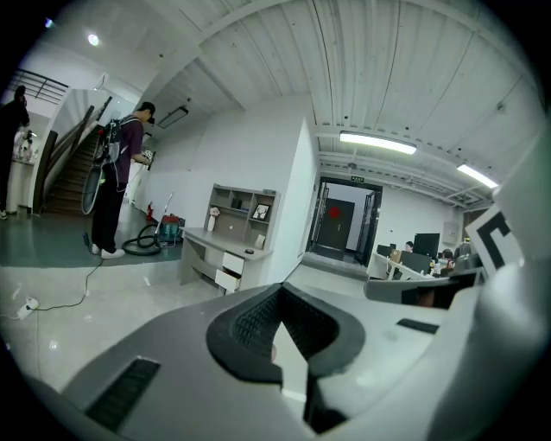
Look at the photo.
Of the two, the spot at pixel 267,133 and the spot at pixel 394,158, which is closest to the camera?

Going with the spot at pixel 267,133.

How far away does the spot at pixel 342,174 sit from the point where this was shot (metres)? No need to be exact.

I'd say 3.2 metres.

Is the spot at pixel 178,211 at a shallower depth than the spot at pixel 384,214? Return a boolean.

True

Estimate how far from the lens the spot at pixel 378,226 is. (in metres) No need to be exact.

That's 3.1 metres.

What depth does the camera see the spot at pixel 367,181 at (metres)? No need to be exact.

2.9 metres.

how far the spot at pixel 384,214 from the spot at pixel 394,158
(in metres) No need to be exact.

Just about 1.6 metres.

